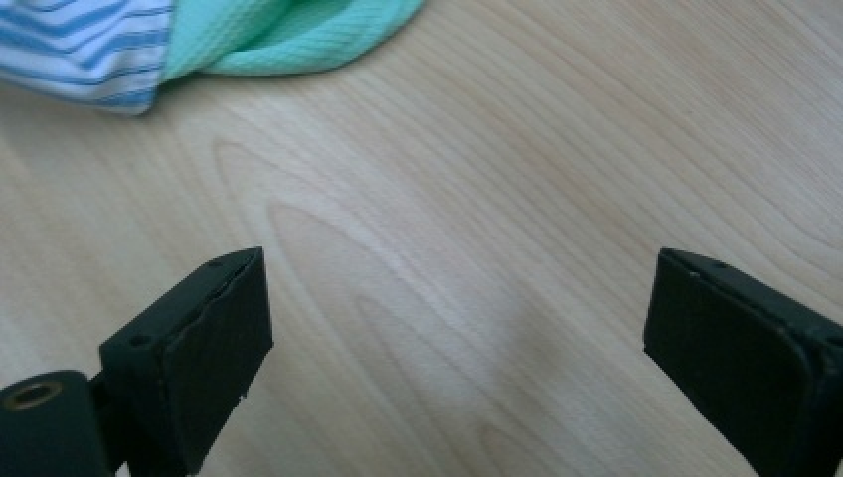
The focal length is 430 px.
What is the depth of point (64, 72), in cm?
11.7
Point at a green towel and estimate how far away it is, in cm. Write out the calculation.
Pixel: (235, 36)
Opposite edges: (169, 40), (382, 40)
Size in the image = 382 − 169 = 213 px
Actual size ≈ 6.7 cm
Depth = focal length × actual size ÷ size in the image = 430 × 6.7 ÷ 213 = 13.5 cm
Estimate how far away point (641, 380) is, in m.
0.128
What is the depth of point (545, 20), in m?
0.167
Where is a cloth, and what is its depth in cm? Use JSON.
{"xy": [92, 54], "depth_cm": 12.0}
